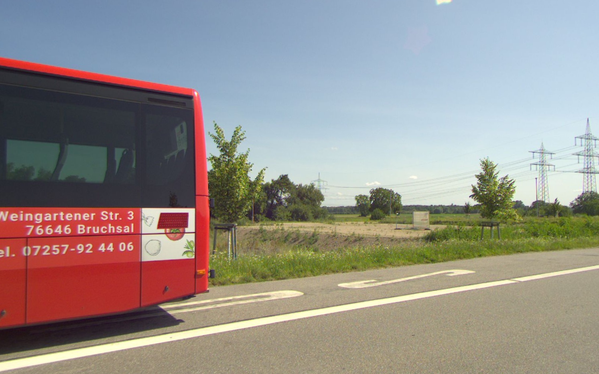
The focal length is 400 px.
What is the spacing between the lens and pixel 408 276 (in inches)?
322

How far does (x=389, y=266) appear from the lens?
964 centimetres

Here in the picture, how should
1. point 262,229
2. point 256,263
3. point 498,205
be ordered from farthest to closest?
point 262,229 > point 498,205 > point 256,263

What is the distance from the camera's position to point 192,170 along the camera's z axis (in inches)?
194

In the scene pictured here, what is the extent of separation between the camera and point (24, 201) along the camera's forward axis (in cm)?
393

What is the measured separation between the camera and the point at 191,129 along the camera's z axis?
5.01 meters

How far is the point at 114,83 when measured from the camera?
14.7 ft

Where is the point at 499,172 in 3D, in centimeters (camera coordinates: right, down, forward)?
(893, -58, 1803)

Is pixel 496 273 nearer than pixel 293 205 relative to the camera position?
Yes

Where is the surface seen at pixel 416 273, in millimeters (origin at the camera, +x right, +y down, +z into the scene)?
(2485, 1771, 8461)

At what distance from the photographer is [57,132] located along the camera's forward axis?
19.6 ft

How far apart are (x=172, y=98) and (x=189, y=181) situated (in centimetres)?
106

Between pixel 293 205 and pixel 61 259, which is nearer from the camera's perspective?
pixel 61 259

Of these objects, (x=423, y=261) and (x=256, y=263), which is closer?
(x=256, y=263)

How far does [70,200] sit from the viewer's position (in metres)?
4.14

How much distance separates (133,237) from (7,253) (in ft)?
3.94

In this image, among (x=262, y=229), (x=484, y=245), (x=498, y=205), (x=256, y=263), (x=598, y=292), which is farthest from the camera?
(x=262, y=229)

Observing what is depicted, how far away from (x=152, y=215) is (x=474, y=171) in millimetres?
16751

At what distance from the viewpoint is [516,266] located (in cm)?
954

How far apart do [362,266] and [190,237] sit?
20.1ft

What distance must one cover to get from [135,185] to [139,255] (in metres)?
0.79

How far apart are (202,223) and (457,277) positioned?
557 centimetres

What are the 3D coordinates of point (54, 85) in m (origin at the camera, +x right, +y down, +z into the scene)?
(-2.62, -1.04, 4.17)
